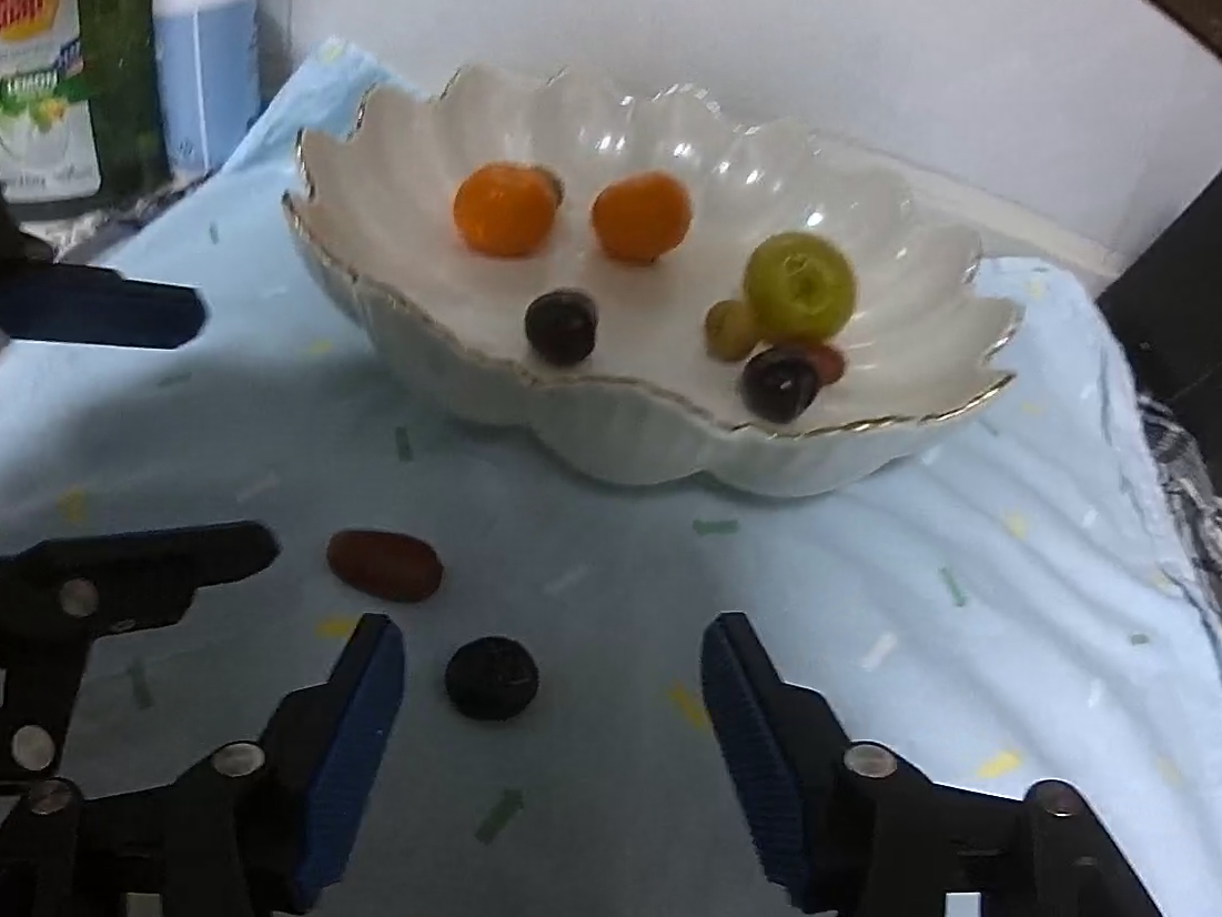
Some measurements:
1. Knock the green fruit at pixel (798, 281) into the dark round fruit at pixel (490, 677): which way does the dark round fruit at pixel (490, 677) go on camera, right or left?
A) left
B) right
A)
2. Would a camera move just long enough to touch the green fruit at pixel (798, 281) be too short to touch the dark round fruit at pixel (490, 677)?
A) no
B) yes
A)
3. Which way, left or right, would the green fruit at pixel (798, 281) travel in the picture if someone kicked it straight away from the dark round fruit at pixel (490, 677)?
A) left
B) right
B)
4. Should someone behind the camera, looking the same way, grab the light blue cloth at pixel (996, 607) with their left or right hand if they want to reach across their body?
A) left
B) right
A)
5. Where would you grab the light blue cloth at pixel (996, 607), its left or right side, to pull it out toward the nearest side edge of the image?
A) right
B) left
A)
